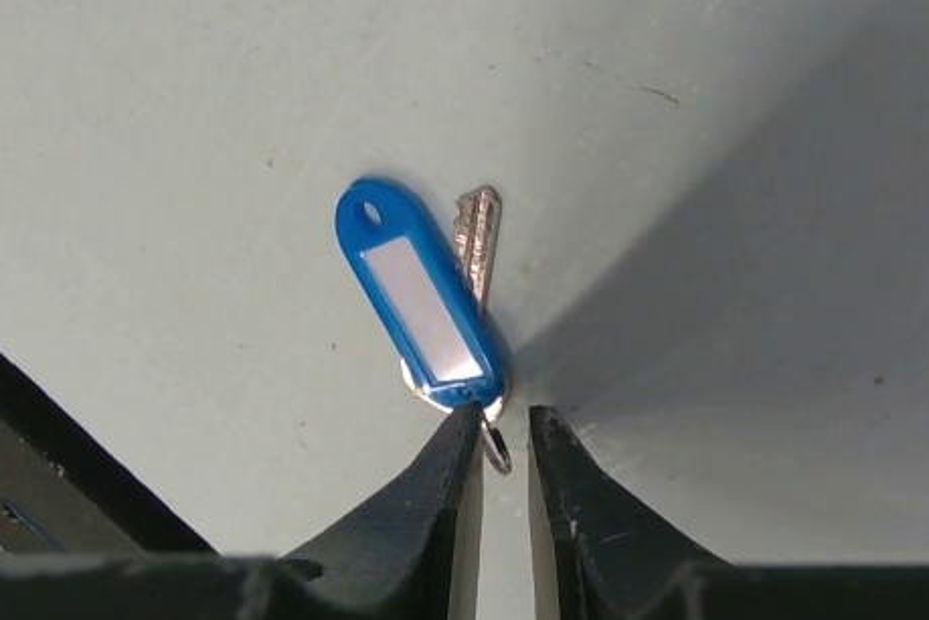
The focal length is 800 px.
Input: What distance separates the blue tag at (395, 250) from the camera?
Output: 0.148 m
